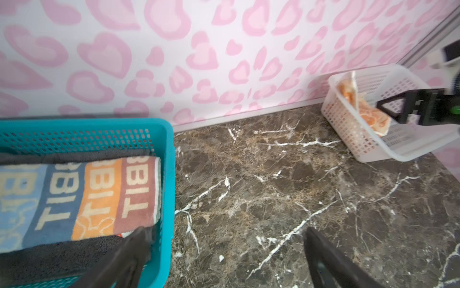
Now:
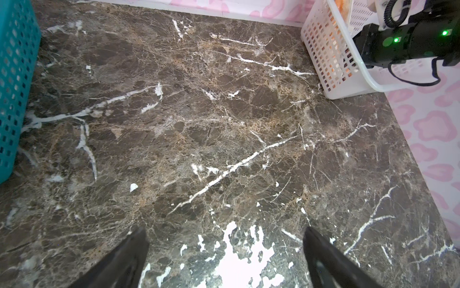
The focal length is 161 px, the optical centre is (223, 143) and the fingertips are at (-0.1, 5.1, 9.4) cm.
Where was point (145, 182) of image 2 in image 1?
[227, 254]
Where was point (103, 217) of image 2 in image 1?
[206, 282]
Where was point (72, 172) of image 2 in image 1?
[186, 249]
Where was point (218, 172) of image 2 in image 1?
[276, 241]
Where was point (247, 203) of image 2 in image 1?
[304, 268]
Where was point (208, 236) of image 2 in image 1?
out of view
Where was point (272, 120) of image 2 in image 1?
[312, 189]
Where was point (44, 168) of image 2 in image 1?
[172, 248]
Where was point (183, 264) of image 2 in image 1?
out of view
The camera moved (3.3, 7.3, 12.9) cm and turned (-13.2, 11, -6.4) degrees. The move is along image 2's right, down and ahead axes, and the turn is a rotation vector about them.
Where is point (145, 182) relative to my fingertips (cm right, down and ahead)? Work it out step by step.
Match in image 1: (227, 254)
Lens distortion: small
Without the rotation = (227, 254) rotated by (13.2, -11, 6.4) degrees = (188, 206)
Disparity in x = 188 - 145 = 43 px
Pixels from centre = 188 - 223 = -35 px
Depth = (focal length · move right - pixels from centre · move ahead) / disparity = (161 · 3.3 - (-35) · 12.9) / 43 = (531.3 - (-451.5)) / 43 = 982.8 / 43 = 22.9 cm
Right of the camera ≈ -11.2 cm
Down from the camera ≈ 5.2 cm
Offset = (right, down, depth) - fingertips = (-11.2, 5.2, 22.9) - (-0.1, 5.1, 9.4) = (-11.1, 0.1, 13.5) cm
Is that point where the fingertips would close? no
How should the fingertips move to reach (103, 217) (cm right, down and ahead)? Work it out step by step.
Match in image 1: (206, 282)
Lens distortion: small
Without the rotation = (206, 282) rotated by (13.2, -11, 6.4) degrees = (167, 228)
Disparity in x = 167 - 103 = 64 px
Pixels from centre = 167 - 223 = -56 px
Depth = (focal length · move right - pixels from centre · move ahead) / disparity = (161 · 3.3 - (-56) · 12.9) / 64 = (531.3 - (-722.4)) / 64 = 1253.7 / 64 = 19.6 cm
Right of the camera ≈ -14.7 cm
Down from the camera ≈ 8.4 cm
Offset = (right, down, depth) - fingertips = (-14.7, 8.4, 19.6) - (-0.1, 5.1, 9.4) = (-14.6, 3.3, 10.2) cm
Is that point where the fingertips would close? no
